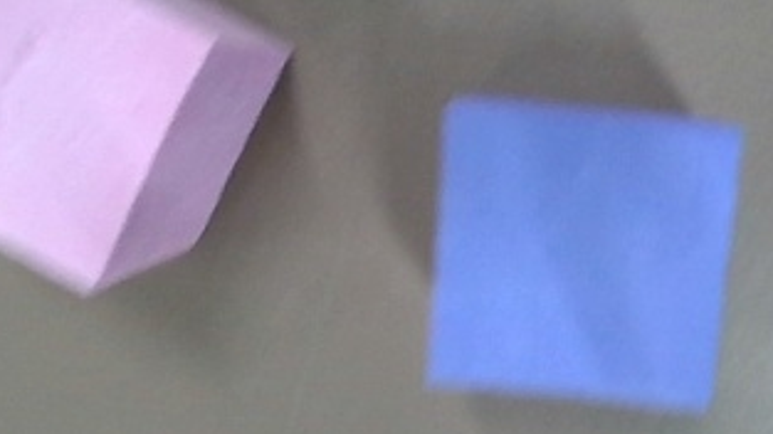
Prompt: Is the breadth of the blue block at (x=584, y=215) smaller than 2.5cm? (Y/N)
Response: N

Prompt: I want to know how far the pale pink block at (x=58, y=99) is from the camera. (in cm)
Response: about 19.3cm

Prompt: What distance is there between the blue block at (x=584, y=215) and the pale pink block at (x=58, y=99) in cm?
Response: about 10.9cm

Prompt: How far from the camera would you say the blue block at (x=584, y=215) is in cm?
Response: about 19.0cm

